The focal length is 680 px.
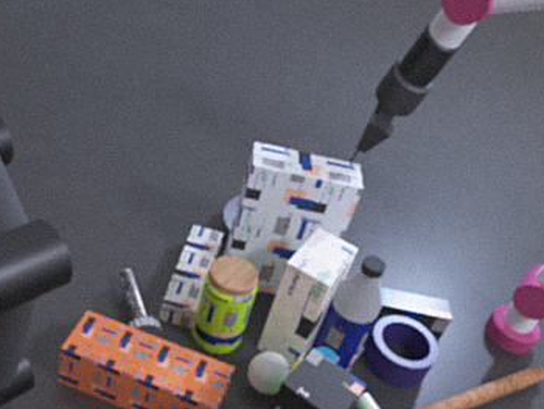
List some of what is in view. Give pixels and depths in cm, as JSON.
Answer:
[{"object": "ball", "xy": [268, 372], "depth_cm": 88.2}]

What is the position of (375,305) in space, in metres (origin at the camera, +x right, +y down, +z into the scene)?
(0.136, 0.133, 0.893)

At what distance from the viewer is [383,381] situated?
0.98 meters

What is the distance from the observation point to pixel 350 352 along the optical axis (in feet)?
3.08

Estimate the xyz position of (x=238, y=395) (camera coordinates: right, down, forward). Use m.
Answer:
(-0.045, 0.257, 0.902)

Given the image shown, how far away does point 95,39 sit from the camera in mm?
1591

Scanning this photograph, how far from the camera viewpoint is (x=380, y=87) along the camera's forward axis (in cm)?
104.9

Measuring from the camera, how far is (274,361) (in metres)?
0.89

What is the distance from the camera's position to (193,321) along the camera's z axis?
3.167 feet

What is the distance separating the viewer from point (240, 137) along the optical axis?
1.41m

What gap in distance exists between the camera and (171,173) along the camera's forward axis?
126.0 centimetres
